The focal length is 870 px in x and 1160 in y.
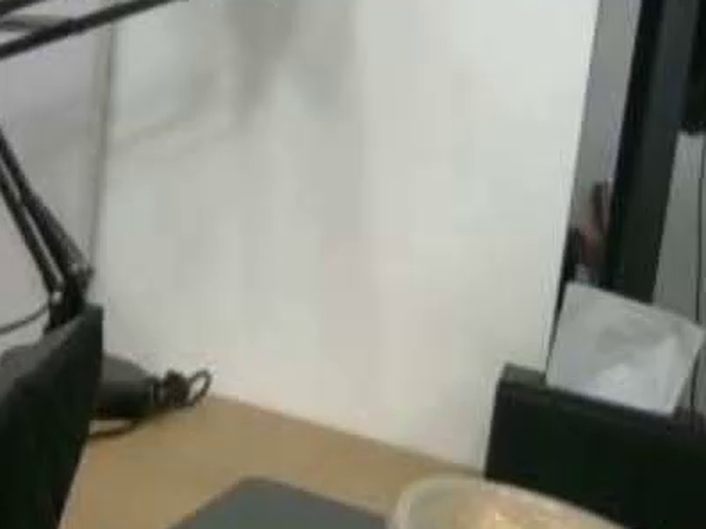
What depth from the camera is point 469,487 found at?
53.0 centimetres

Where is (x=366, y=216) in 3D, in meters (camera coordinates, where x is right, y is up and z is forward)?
(0.014, 0.037, 0.935)

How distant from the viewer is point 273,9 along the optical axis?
0.960 meters

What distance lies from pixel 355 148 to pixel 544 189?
20.1cm

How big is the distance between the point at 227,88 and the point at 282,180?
3.91 inches

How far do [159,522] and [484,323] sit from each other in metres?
0.423

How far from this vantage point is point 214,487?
0.677 m

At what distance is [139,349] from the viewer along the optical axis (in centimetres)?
99.0

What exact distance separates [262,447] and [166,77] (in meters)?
0.356

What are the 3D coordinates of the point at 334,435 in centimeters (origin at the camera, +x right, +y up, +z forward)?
(-2.0, -13.6, 90.3)

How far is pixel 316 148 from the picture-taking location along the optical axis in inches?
37.33

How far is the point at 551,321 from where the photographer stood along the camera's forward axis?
895 millimetres

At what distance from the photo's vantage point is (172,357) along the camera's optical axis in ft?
3.221

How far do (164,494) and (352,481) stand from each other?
0.186 meters

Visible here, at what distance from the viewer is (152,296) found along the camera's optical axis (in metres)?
0.987

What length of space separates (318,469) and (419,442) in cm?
17.1

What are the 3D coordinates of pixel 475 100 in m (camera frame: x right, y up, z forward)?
(0.126, 0.126, 0.911)

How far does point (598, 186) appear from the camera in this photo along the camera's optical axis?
2.916 metres
